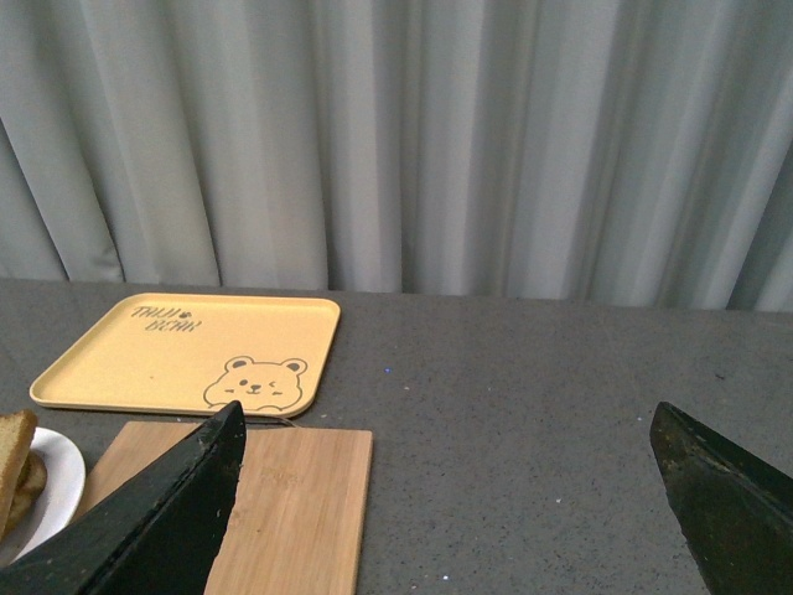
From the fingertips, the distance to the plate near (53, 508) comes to 43.0cm.
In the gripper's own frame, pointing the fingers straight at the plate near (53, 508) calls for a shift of 28.4cm left and 26.9cm down.
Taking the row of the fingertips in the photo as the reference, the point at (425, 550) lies below it.
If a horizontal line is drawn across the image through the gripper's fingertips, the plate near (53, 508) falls below it.
